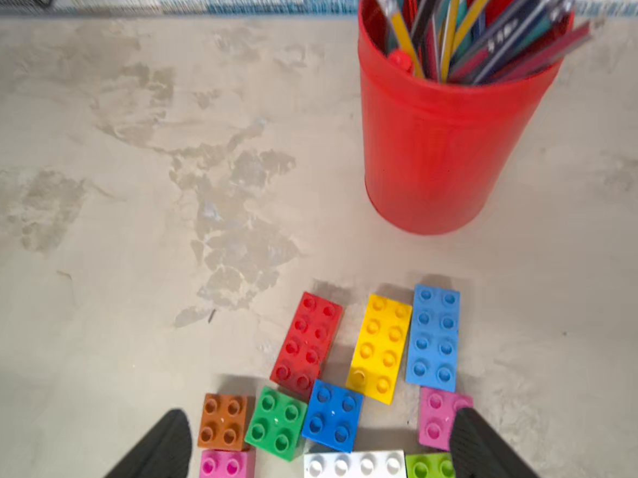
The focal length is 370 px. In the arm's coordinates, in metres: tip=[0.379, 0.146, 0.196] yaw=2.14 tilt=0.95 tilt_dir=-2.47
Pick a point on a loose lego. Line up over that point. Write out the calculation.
Loose lego: pixel (378, 343)
Where the gripper would land: (353, 434)
Gap right in the picture ≈ 0.019 m
Gap up in the picture ≈ 0.053 m
Picture right, in the arm's axes = (cos(yaw), sin(yaw)) = (cos(2.14), sin(2.14)) = (-0.539, 0.842)
Picture up, in the arm's axes = (-sin(yaw), cos(yaw)) = (-0.842, -0.539)
Move = gap right × picture right + gap up × picture up = 0.019 × (-0.539, 0.842) + 0.053 × (-0.842, -0.539) = (-0.055, -0.013) m
New position = tip + move = (0.379, 0.146) + (-0.055, -0.013) = (0.324, 0.133) m
Length of the move = √((-0.055)² + (-0.013)²) = 0.057 m
Already lined up (within 0.02 m)? 0.057 ≥ 0.02, so no
